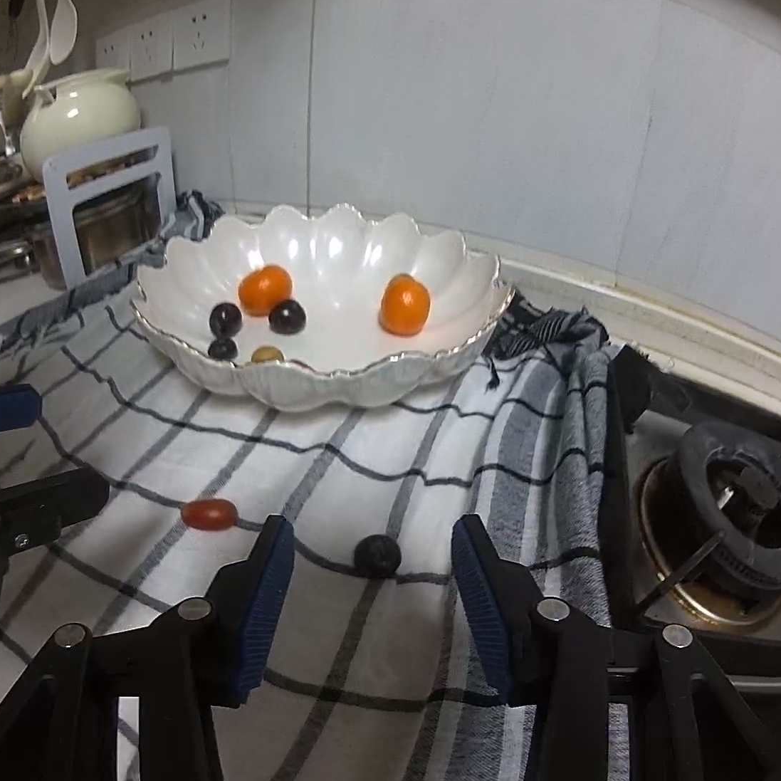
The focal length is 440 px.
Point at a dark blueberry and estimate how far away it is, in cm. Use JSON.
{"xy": [377, 553], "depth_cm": 19.8}
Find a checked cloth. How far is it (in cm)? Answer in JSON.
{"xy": [139, 459], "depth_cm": 24.2}
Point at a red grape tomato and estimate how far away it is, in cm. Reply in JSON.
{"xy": [208, 514], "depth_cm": 20.7}
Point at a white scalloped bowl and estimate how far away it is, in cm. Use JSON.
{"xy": [438, 359], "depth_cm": 23.9}
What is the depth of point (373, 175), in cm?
40.9
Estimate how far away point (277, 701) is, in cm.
14.8
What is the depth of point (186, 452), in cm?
25.1
